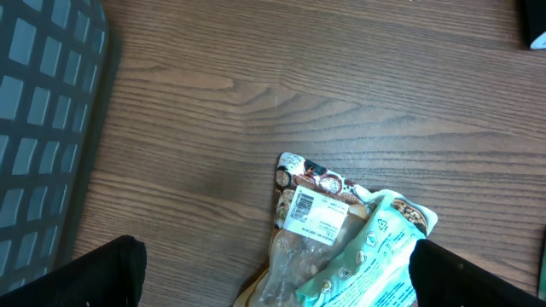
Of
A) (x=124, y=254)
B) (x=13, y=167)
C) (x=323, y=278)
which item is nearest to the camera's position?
(x=124, y=254)

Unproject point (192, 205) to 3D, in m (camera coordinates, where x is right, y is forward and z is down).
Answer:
(-0.083, 0.280, 0.051)

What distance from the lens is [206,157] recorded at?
28.3 centimetres

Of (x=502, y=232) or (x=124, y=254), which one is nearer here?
(x=124, y=254)

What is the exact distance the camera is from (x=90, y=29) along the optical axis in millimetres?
226

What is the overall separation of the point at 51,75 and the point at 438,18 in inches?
13.71

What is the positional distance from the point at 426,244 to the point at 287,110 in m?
0.211

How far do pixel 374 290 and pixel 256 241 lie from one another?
0.375ft

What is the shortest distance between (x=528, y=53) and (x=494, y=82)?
1.76 inches

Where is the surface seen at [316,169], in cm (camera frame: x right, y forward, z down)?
(3.9, 25.5, 1.4)

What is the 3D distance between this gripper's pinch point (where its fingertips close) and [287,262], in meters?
0.153

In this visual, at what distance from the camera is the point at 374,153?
0.275 metres

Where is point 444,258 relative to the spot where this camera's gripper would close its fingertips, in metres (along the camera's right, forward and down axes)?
(0.049, -0.017, -0.004)

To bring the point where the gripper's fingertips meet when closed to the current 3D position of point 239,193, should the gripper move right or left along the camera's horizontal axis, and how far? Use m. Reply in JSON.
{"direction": "left", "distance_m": 0.035}

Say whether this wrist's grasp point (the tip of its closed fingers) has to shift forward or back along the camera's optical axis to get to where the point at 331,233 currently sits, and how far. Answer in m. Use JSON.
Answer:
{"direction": "forward", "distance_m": 0.147}

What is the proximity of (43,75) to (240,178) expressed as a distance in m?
0.173

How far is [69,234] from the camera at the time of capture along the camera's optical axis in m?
0.280

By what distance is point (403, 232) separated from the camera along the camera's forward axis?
236 mm

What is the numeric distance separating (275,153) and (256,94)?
0.064 metres

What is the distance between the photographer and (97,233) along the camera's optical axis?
28.4 centimetres

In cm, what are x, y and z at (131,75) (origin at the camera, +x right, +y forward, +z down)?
(-15.2, 29.3, -8.4)

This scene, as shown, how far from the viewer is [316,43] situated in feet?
0.938

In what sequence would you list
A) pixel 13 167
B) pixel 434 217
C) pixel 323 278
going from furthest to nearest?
pixel 434 217, pixel 323 278, pixel 13 167

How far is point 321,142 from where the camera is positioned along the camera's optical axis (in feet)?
0.912

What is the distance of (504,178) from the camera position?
26.7cm

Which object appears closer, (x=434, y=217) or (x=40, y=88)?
(x=40, y=88)

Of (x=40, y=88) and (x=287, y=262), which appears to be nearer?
(x=40, y=88)
